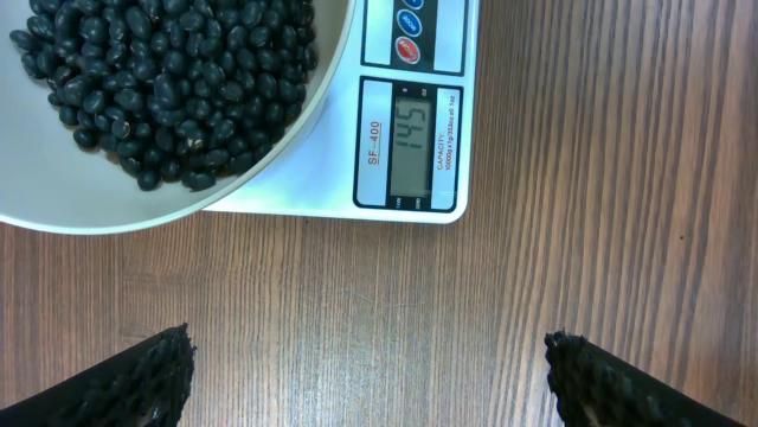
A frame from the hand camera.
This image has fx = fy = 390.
### What is the camera-relative position of the display, in centimetres, with the axes x right, y down, z forward?
(1.6, -1.8, 20.2)

